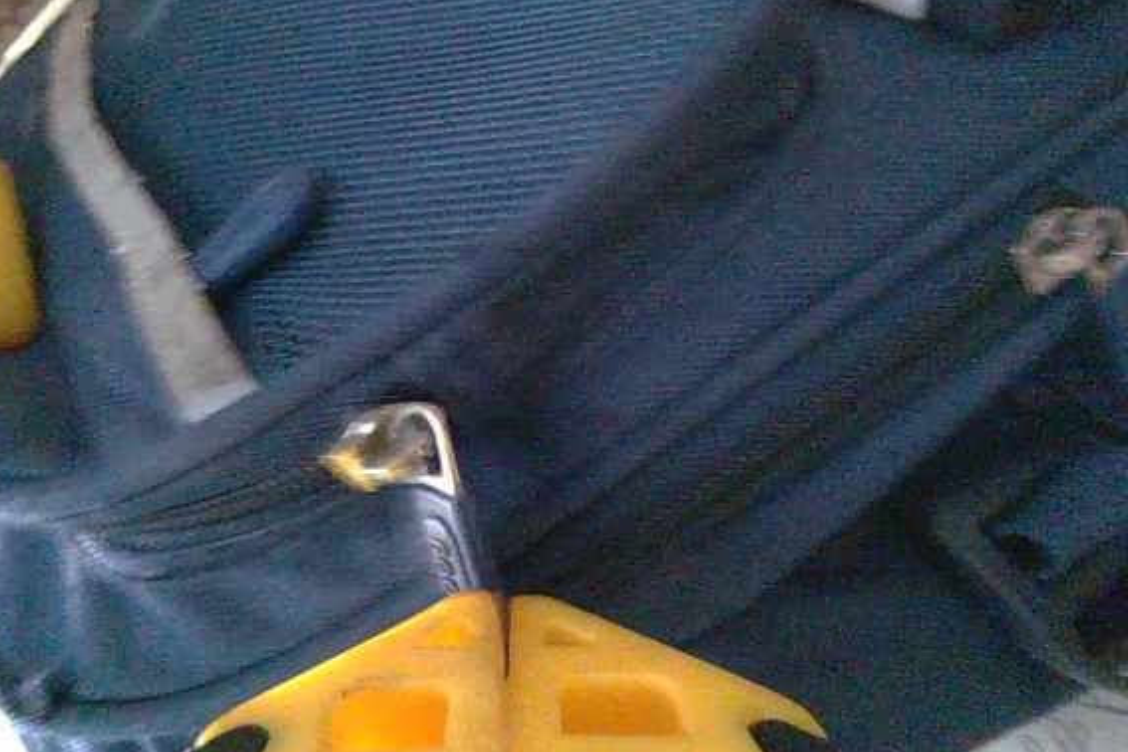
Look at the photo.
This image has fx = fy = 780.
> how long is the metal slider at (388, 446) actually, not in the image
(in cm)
1.4 cm.
